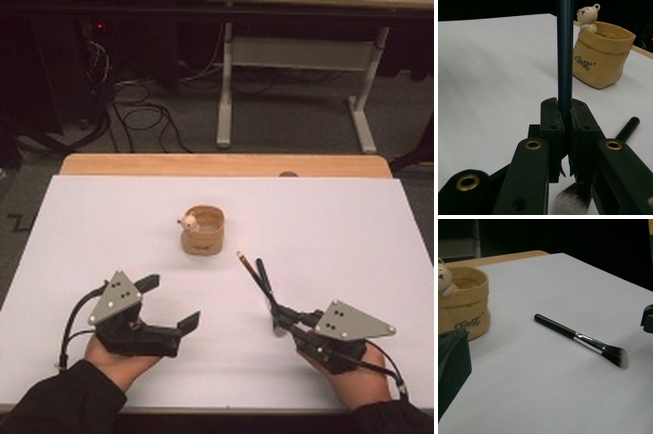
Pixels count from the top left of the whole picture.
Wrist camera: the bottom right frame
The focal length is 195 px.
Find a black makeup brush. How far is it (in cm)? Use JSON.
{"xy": [581, 339], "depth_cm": 28.2}
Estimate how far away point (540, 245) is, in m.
1.498
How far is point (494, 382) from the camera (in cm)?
21.4
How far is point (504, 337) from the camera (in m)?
0.275
